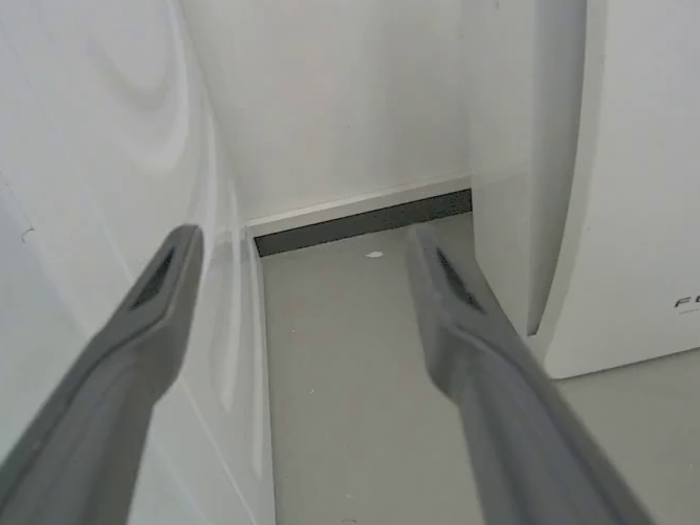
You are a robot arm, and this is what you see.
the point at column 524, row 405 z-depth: 3.0in
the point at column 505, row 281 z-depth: 23.3in
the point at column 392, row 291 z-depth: 28.5in
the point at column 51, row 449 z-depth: 2.4in
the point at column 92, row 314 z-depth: 8.2in
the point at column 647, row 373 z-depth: 22.8in
